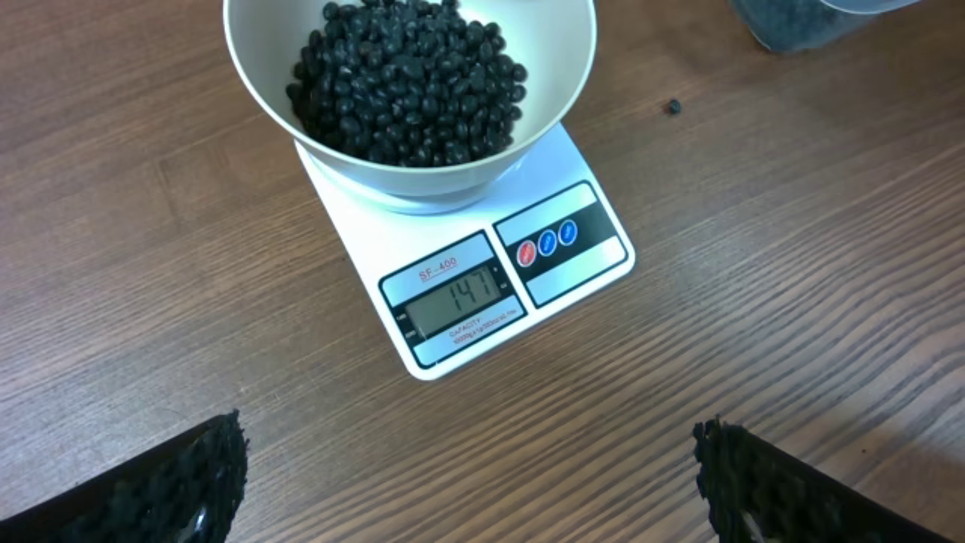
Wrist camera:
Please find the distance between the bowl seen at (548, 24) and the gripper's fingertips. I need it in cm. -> 24.2cm away.
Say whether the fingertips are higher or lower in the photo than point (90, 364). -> In the photo, the fingertips appear lower than point (90, 364).
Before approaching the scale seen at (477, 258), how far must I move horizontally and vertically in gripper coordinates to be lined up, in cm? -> Move the gripper 0.4cm to the left and 4.3cm down.
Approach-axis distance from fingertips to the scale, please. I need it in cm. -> 18.3cm forward.
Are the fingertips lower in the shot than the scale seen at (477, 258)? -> Yes.
